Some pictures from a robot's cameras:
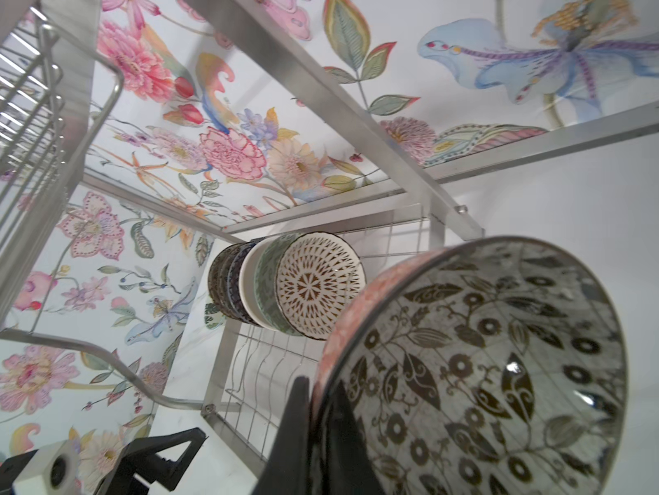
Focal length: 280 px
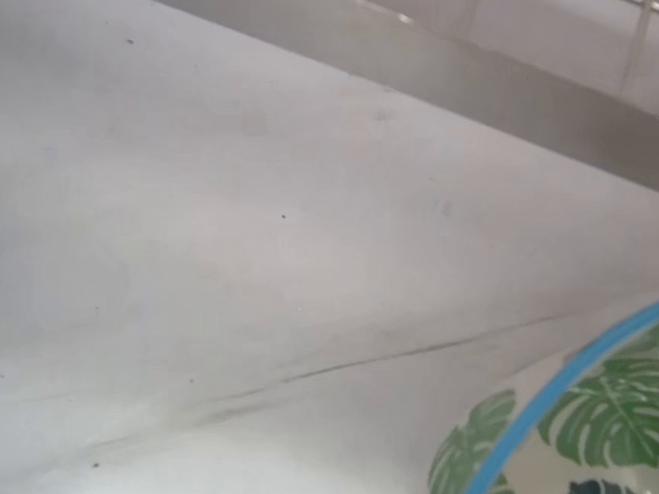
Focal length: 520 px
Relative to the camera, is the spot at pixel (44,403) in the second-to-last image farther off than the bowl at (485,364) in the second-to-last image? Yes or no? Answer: Yes.
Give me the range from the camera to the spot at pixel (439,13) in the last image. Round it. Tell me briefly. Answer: 16 cm or so.
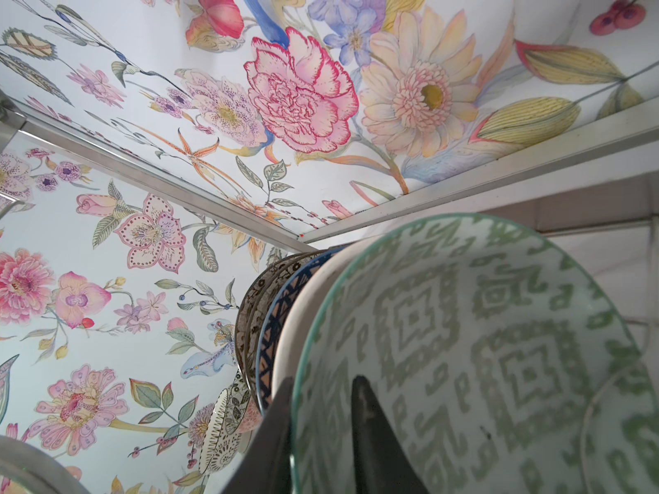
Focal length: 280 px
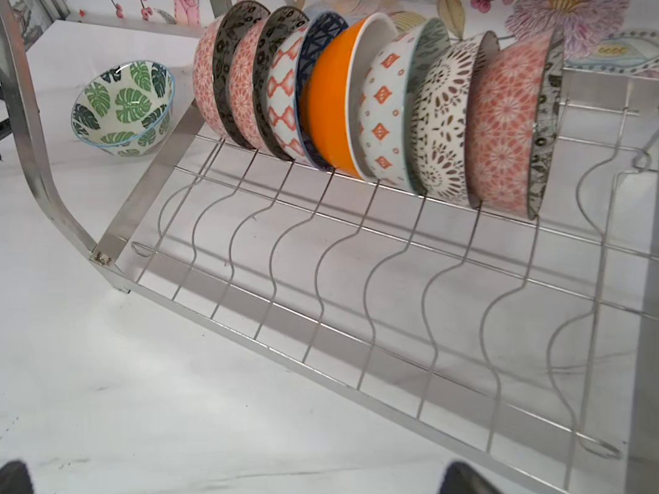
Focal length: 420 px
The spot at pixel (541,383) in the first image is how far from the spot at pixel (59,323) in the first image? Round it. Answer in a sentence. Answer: I get 95 cm.
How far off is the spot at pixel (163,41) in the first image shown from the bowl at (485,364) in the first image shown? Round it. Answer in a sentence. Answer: They're about 43 cm apart.
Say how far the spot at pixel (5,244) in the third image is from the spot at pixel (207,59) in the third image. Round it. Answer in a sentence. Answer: It comes to 58 cm.
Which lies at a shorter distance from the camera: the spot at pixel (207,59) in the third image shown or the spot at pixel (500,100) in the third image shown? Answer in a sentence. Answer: That's the spot at pixel (500,100) in the third image shown.
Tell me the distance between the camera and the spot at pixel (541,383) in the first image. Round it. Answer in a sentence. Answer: It's about 13 cm away.
